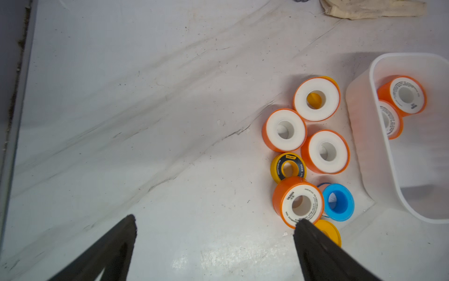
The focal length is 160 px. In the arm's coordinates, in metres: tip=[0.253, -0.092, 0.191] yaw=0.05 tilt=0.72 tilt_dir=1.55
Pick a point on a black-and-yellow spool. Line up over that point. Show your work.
Black-and-yellow spool: pixel (288, 168)
Where the gripper would land: (214, 198)
Gap right in the picture ≈ 0.126 m
Gap up in the picture ≈ 0.047 m
Picture right, in the arm's axes = (cos(yaw), sin(yaw)) = (cos(0.05), sin(0.05)) = (0.999, 0.050)
Picture up, in the arm's axes = (-sin(yaw), cos(yaw)) = (-0.050, 0.999)
Move = gap right × picture right + gap up × picture up = 0.126 × (0.999, 0.050) + 0.047 × (-0.050, 0.999) = (0.124, 0.053) m
Goal = tip + move = (0.253, -0.092) + (0.124, 0.053) = (0.377, -0.039) m
Distance to move = √(0.124² + 0.053²) = 0.135 m
Lined up before the move (within 0.02 m)? 0.135 ≥ 0.02, so no
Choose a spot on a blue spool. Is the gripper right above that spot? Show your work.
Blue spool: pixel (338, 201)
Where the gripper would land: (214, 198)
Gap right in the picture ≈ 0.210 m
Gap up in the picture ≈ -0.006 m
Picture right, in the arm's axes = (cos(yaw), sin(yaw)) = (cos(0.05), sin(0.05)) = (0.999, 0.050)
Picture up, in the arm's axes = (-sin(yaw), cos(yaw)) = (-0.050, 0.999)
Move = gap right × picture right + gap up × picture up = 0.210 × (0.999, 0.050) + (-0.006) × (-0.050, 0.999) = (0.210, 0.005) m
Goal = tip + move = (0.253, -0.092) + (0.210, 0.005) = (0.463, -0.087) m
Distance to move = √(0.210² + 0.005²) = 0.210 m
Lined up (within 0.02 m)? 0.210 ≥ 0.02, so no
